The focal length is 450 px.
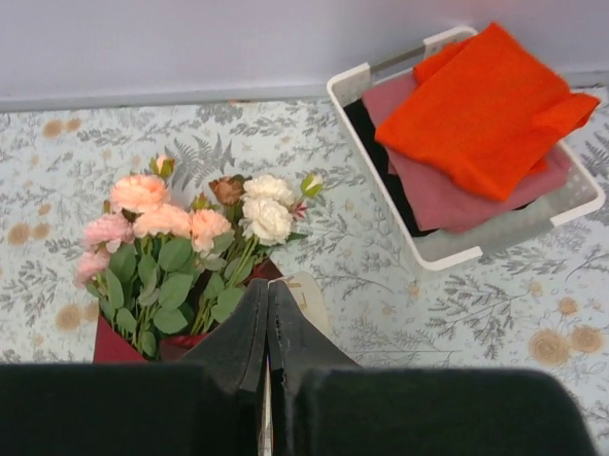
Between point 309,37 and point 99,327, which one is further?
point 309,37

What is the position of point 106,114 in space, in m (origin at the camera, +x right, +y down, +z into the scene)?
(-0.344, -0.197, 0.751)

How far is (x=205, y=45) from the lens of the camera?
64.0cm

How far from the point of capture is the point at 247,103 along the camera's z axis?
0.717m

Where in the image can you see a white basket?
(459, 251)

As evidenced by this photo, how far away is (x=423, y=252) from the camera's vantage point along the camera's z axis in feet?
1.801

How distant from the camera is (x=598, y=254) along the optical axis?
551mm

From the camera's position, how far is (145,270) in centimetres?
54.2

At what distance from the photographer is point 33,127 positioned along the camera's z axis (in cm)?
76.5

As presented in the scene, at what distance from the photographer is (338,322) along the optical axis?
0.556 meters

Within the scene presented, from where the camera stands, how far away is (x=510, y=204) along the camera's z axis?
0.503m

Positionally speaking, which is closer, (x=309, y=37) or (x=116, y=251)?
(x=116, y=251)

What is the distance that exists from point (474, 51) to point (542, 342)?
1.143 feet

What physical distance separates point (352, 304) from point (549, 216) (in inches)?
9.40

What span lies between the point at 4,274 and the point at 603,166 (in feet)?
2.805

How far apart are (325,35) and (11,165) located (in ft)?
1.872

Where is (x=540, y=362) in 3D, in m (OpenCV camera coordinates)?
(0.259, 0.149, 0.510)
